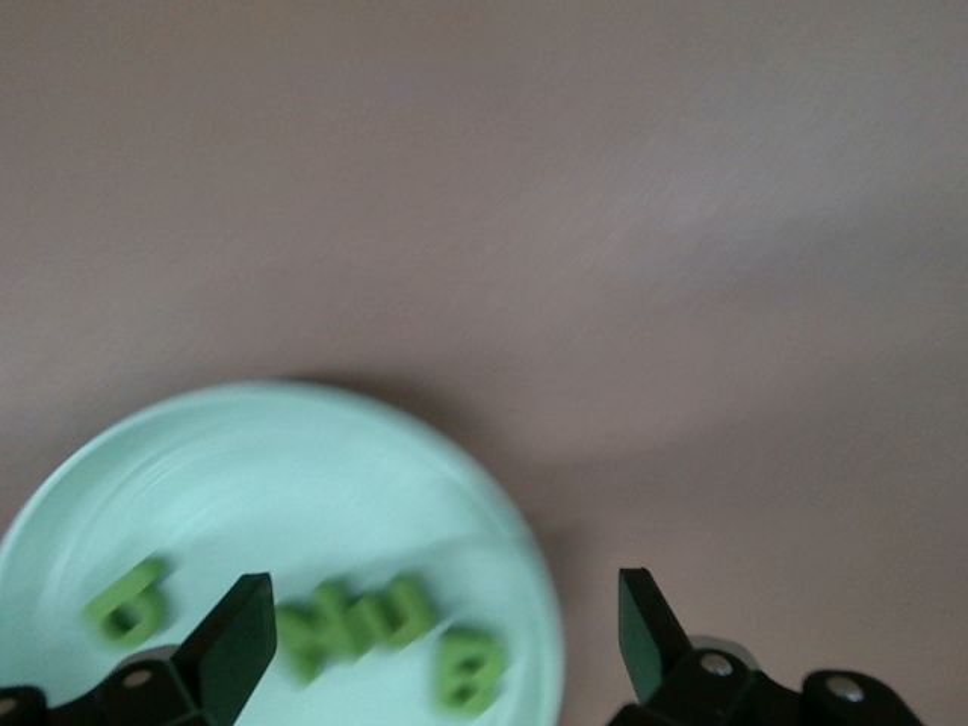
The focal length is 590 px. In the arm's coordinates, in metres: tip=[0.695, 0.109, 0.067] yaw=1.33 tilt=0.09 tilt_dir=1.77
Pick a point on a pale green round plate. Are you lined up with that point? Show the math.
Pale green round plate: at (307, 484)
Where the gripper would land: (445, 508)
Gap right in the picture: about -0.053 m
Gap up in the picture: about 0.011 m
Picture right, in the arm's axes = (cos(yaw), sin(yaw)) = (cos(1.33), sin(1.33)) = (0.238, 0.971)
Picture up, in the arm's axes = (-sin(yaw), cos(yaw)) = (-0.971, 0.238)
Move = gap right * picture right + gap up * picture up = -0.053 * (0.238, 0.971) + 0.011 * (-0.971, 0.238) = (-0.023, -0.049) m
Goal = tip + move = (0.695, 0.109) + (-0.023, -0.049) = (0.672, 0.060) m
Distance to move = sqrt((-0.023)^2 + (-0.049)^2) = 0.054 m
Lined up (within 0.02 m)? 0.054 >= 0.02, so no
